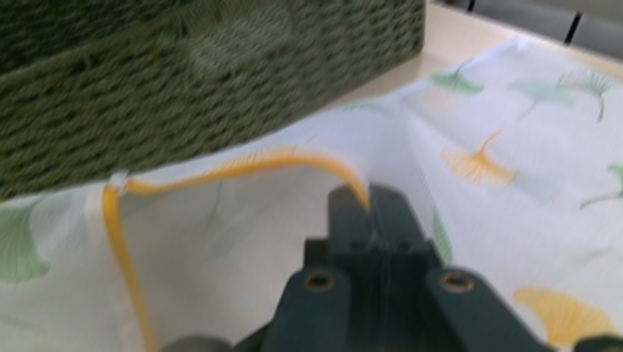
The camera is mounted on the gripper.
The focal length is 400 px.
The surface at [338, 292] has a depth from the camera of 6.7 centimeters.
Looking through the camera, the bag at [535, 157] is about 28.5 centimeters away.
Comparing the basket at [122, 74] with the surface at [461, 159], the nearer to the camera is the basket at [122, 74].
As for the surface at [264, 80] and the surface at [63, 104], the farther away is the surface at [264, 80].
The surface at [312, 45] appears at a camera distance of 32.5 centimeters.
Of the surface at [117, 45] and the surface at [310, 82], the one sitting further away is the surface at [310, 82].
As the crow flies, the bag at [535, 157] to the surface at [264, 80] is 21.1 centimeters.
